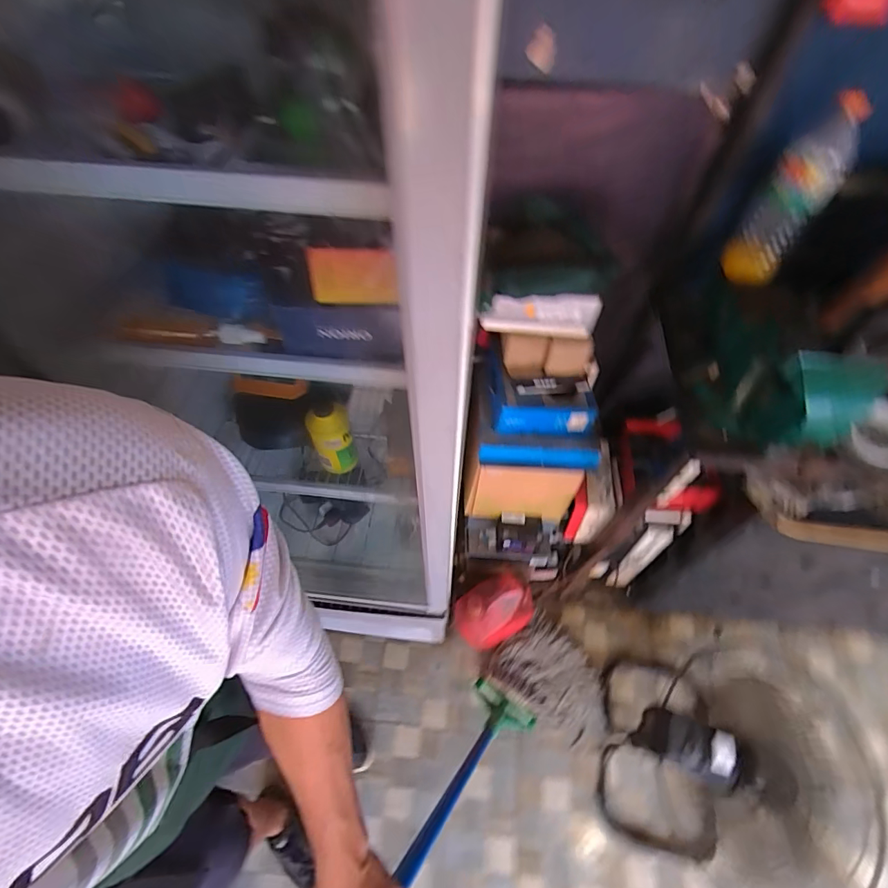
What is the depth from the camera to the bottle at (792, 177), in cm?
68.0
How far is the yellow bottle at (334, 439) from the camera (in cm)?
79.0
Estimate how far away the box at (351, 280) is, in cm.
46.5
